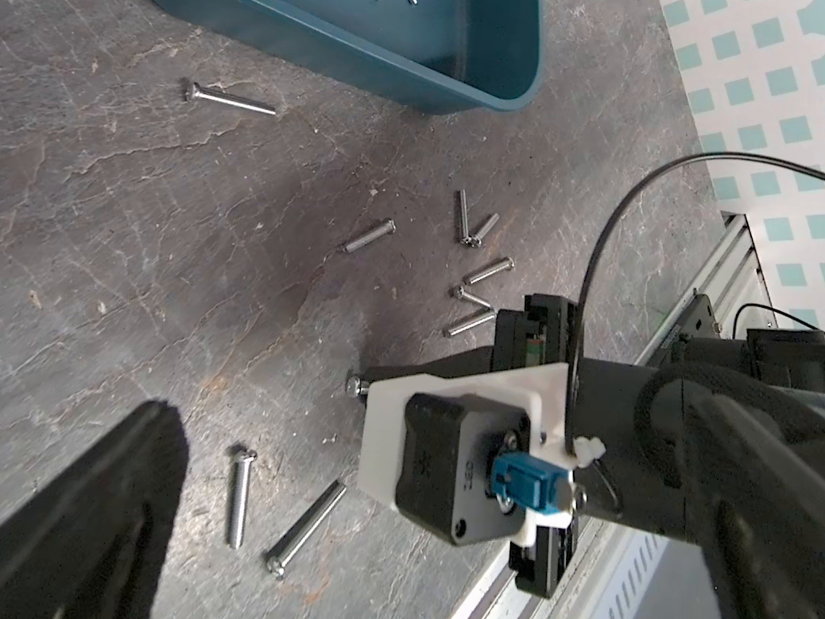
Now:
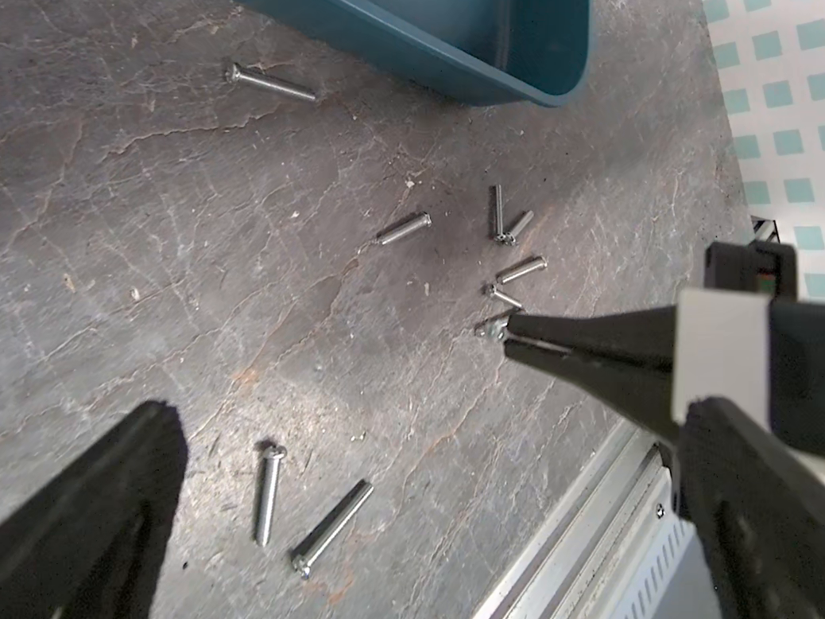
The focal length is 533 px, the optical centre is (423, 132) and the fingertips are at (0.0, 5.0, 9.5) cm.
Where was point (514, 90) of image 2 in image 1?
[470, 98]
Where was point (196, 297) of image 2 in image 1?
[163, 308]
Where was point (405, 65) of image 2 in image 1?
[363, 79]
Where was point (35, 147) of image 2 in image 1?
out of view
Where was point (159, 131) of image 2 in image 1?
[121, 151]
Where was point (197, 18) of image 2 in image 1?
[156, 42]
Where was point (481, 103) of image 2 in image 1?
[441, 111]
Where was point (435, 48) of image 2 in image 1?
[390, 61]
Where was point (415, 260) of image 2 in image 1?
[382, 265]
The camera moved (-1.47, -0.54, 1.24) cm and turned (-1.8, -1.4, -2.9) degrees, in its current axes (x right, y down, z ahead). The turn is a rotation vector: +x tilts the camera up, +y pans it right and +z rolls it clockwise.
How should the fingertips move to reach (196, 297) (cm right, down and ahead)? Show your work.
Same point in image 1: (163, 308)
Lens distortion: small
With the camera's turn undone = (163, 308) rotated by (1.8, 1.4, 2.9) degrees = (173, 275)
Parallax in x = 173 - 196 = -23 px
Pixels from centre = 173 - 423 = -250 px
Depth = (focal length * move right - pixels from centre * move ahead) / parallax = (533 * (-1.47) - (-250) * 1.24) / (-23) = (-783.51 - (-310)) / (-23) = -473.51 / (-23) = 20.6 cm
Right of the camera ≈ -8.8 cm
Down from the camera ≈ 6.0 cm
Offset = (right, down, depth) - fingertips = (-8.8, 6.0, 20.6) - (0.0, 5.0, 9.5) = (-8.8, 1.0, 11.1) cm
Would closing now pinch that exact spot? no
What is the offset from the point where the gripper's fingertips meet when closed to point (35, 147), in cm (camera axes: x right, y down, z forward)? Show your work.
Same point in image 1: out of view, so can't triangulate
Estimated depth ≈ 18.2 cm
Right of the camera = (x - centre x) * depth / focal length = (35 - 423) * 18.2 / 533 = -13.2 cm
Down from the camera = (y - centre y) * depth / focal length = (147 - 132) * 18.2 / 533 = 0.5 cm
Offset = (right, down, depth) - fingertips = (-13.2, 0.5, 18.2) - (0.0, 5.0, 9.5) = (-13.2, -4.5, 8.7) cm
Would closing now pinch that exact spot? no
